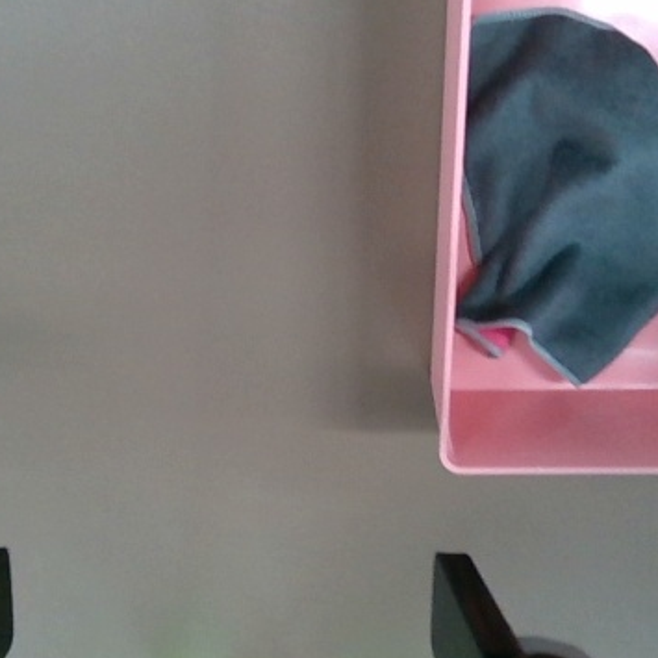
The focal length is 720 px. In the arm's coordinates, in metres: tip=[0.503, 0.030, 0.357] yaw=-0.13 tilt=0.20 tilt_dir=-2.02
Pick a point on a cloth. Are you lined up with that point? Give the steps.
Cloth: pixel (592, 212)
Going straight down, the gripper lands at: (286, 240)
Error right in the picture ~ 0.201 m
Error up in the picture ~ 0.023 m
Picture right, in the arm's axes = (cos(yaw), sin(yaw)) = (cos(-0.13), sin(-0.13)) = (0.992, -0.130)
Picture up, in the arm's axes = (-sin(yaw), cos(yaw)) = (0.130, 0.992)
Move = error right * picture right + error up * picture up = 0.201 * (0.992, -0.130) + 0.023 * (0.130, 0.992) = (0.202, -0.003) m
New position = tip + move = (0.503, 0.030) + (0.202, -0.003) = (0.705, 0.027) m
Distance to move = sqrt(0.202**2 + (-0.003)**2) = 0.202 m
Lined up (within 0.02 m)? 0.202 >= 0.02, so no
